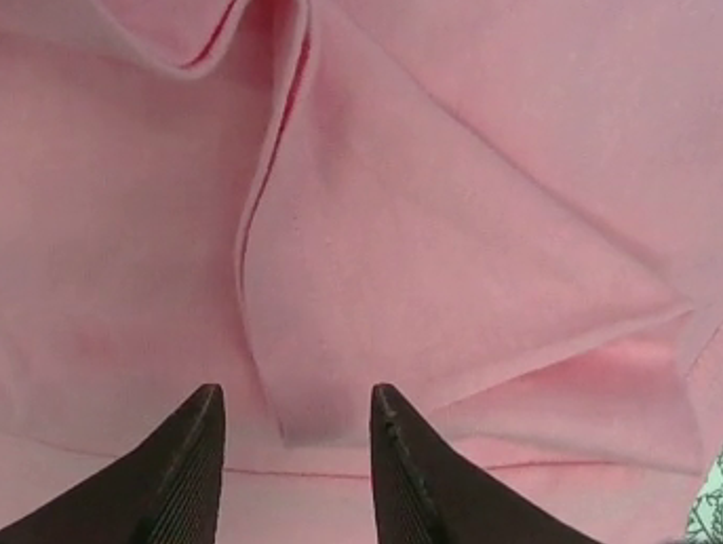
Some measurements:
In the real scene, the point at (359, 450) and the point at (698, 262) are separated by four inches, point to point.
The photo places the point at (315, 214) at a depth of seven inches.
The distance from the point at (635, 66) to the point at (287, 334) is four inches.
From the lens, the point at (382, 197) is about seven inches away.
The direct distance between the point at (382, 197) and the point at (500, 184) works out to one inch.
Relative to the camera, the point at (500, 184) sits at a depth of seven inches.
